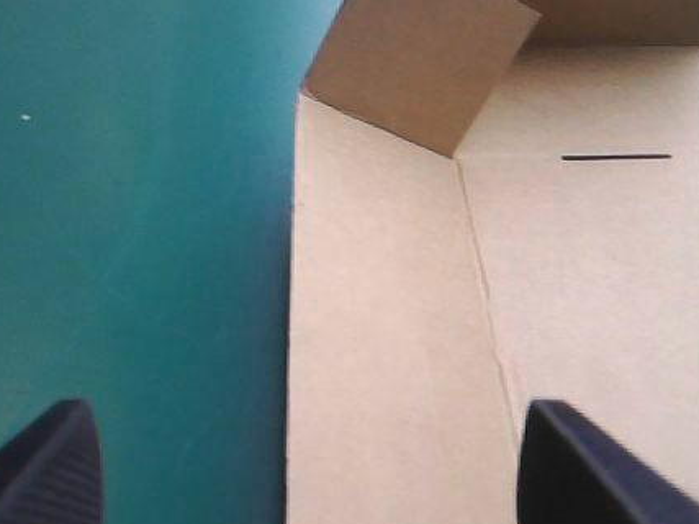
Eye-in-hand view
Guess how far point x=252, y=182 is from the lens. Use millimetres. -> 430 millimetres
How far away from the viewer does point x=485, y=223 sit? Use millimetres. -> 409 millimetres
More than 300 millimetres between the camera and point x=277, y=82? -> yes
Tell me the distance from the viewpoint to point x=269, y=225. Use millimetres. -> 407 millimetres
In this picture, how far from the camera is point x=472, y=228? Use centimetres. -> 40.7 centimetres
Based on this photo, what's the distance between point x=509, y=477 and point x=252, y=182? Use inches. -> 8.1 inches
